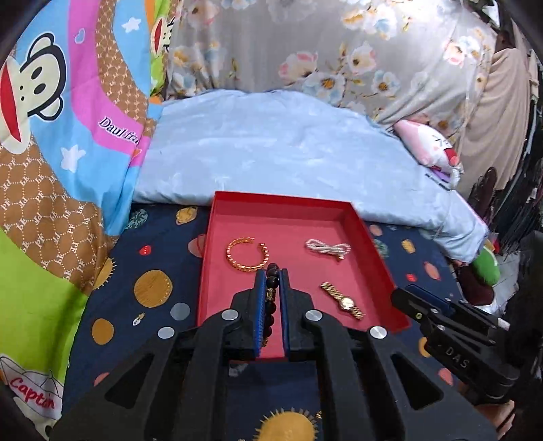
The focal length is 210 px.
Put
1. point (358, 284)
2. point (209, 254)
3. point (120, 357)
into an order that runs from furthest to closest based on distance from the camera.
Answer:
1. point (358, 284)
2. point (209, 254)
3. point (120, 357)

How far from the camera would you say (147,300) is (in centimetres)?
21.3

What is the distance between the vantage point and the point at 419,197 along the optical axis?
19.88 inches

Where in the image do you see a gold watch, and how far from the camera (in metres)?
(343, 300), 0.255 metres

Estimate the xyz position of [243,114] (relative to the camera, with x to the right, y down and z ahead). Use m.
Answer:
(-0.102, -0.389, 0.689)

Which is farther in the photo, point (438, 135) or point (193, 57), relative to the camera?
point (438, 135)

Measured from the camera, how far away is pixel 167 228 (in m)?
0.304

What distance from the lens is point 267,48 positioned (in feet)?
2.368

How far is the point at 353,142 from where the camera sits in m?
0.709

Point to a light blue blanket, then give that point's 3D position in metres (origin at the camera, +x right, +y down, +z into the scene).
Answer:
(288, 153), at (0.043, -0.166, 0.495)

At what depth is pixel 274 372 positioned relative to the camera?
0.181 metres

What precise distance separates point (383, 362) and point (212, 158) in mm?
433

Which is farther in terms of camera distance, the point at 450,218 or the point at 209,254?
the point at 450,218

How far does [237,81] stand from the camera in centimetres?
86.3

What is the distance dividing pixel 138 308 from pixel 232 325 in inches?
8.33

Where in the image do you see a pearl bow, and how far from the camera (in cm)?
(328,248), 31.7 cm

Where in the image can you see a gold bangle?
(248, 254)

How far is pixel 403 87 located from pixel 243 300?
4.163 ft

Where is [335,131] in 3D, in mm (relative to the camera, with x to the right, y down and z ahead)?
(257, -360, 759)

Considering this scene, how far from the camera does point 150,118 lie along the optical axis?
0.460 m

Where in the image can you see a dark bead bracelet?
(272,295)

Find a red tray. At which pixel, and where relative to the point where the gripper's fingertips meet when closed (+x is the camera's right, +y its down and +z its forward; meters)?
(384, 271), offset (0.158, 0.038, 0.126)

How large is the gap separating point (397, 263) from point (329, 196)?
18.7cm
